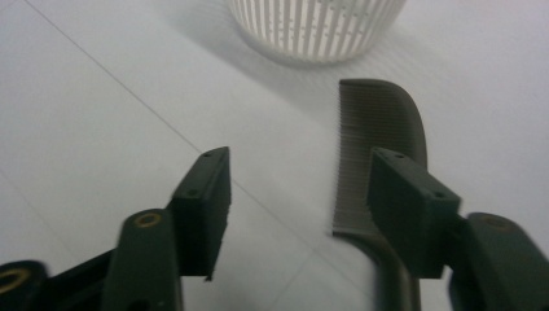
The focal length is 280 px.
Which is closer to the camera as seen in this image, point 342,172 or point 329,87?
point 342,172

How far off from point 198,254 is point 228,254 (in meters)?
0.09

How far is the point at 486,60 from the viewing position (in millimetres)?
199

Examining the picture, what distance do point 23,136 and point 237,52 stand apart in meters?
0.16

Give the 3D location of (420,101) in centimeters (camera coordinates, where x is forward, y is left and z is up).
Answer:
(18.9, -9.9, 3.6)

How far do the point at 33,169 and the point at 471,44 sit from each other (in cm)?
31.3

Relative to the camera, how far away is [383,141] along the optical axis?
7.07 inches

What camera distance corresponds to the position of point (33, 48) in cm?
21.2

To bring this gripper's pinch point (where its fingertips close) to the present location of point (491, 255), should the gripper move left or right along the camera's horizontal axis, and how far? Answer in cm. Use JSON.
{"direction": "right", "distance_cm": 3.4}

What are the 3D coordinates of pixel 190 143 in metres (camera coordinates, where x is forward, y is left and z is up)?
(0.183, 0.054, 0.008)

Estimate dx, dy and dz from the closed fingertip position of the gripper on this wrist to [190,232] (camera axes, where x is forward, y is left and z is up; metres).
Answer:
(-0.041, 0.030, -0.013)

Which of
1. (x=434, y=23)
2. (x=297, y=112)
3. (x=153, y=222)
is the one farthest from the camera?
(x=434, y=23)

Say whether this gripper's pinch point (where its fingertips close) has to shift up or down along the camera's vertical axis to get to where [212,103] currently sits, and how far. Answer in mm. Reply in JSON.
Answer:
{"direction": "up", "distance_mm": 42}

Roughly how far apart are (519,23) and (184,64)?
0.25m

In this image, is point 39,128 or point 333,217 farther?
point 39,128

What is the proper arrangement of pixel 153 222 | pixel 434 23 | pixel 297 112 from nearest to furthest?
pixel 153 222
pixel 297 112
pixel 434 23

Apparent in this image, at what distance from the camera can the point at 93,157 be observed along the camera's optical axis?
0.18 m

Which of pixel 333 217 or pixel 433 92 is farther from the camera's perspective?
pixel 433 92

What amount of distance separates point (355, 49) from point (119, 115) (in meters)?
0.17

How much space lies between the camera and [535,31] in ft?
0.68

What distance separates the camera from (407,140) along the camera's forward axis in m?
0.18

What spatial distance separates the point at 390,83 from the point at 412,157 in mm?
55

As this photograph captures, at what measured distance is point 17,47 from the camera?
0.698ft

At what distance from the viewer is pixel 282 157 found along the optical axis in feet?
0.58

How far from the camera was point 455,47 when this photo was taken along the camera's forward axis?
0.20 m

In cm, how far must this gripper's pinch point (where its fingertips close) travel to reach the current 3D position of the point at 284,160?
6.6

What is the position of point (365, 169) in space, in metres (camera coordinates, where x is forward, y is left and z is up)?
(0.174, -0.057, -0.009)
